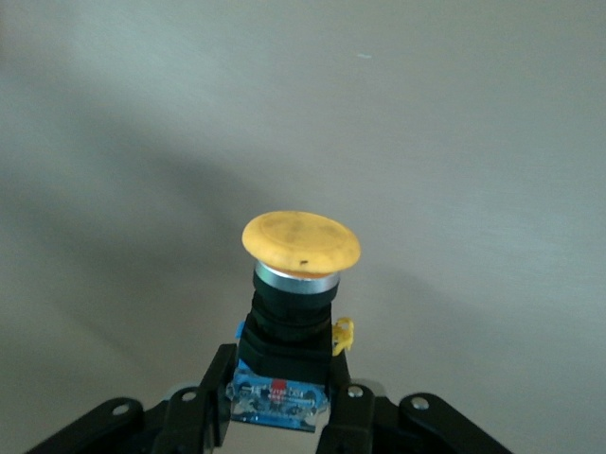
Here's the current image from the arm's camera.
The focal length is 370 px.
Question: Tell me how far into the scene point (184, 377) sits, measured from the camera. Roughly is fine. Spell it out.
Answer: twenty-eight centimetres

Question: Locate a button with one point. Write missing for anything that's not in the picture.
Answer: (300, 249)

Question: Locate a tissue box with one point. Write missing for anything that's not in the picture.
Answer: missing

